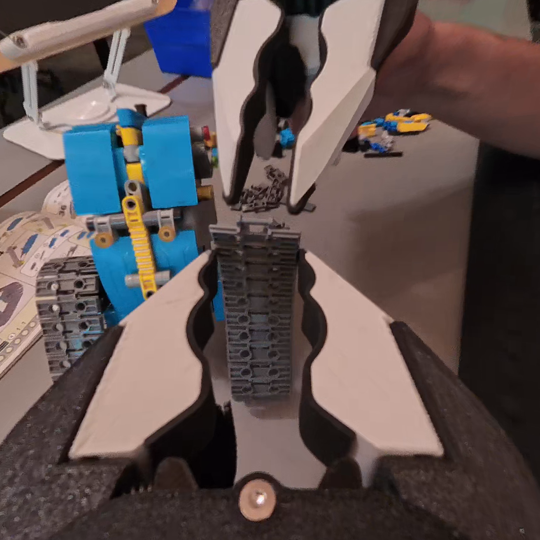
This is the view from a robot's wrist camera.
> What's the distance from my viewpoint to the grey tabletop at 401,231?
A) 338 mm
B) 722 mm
A
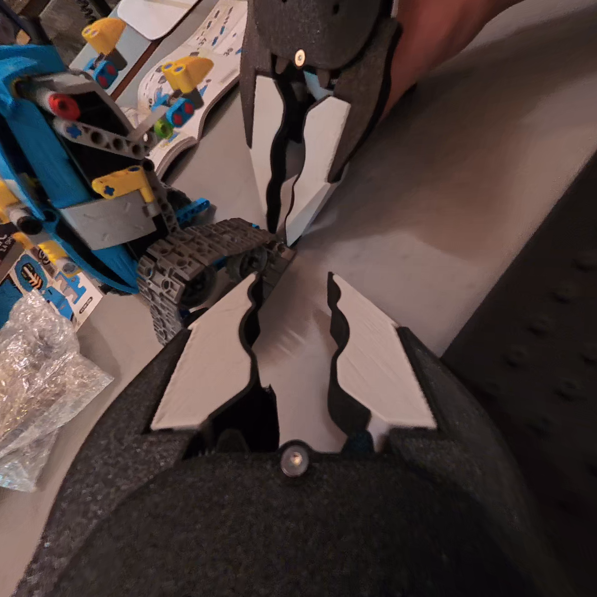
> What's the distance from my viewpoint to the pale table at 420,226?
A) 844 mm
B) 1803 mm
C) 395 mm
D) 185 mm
D
